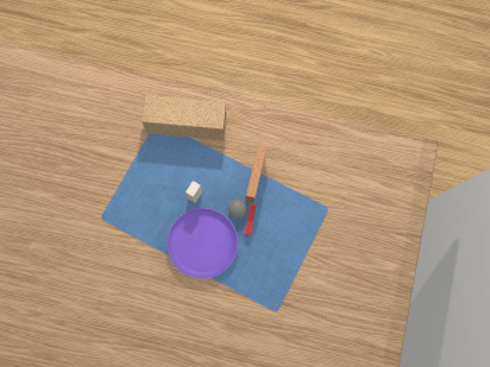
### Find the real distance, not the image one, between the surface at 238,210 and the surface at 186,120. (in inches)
~8 inches.

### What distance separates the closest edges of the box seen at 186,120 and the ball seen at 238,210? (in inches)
~5 inches.

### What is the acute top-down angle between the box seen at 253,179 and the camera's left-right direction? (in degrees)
~77 degrees.

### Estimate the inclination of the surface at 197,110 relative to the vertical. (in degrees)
~90 degrees.

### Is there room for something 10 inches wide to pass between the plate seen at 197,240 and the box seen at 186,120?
No.

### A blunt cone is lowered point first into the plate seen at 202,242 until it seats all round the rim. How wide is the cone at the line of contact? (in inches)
~5 inches.

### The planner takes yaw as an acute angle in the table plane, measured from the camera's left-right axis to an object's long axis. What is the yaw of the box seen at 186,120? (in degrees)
~5 degrees.

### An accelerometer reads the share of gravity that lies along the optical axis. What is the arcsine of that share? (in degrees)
~78 degrees.

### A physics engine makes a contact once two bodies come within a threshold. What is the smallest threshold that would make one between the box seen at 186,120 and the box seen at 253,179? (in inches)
~3 inches.

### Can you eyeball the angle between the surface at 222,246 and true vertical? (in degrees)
~90 degrees.

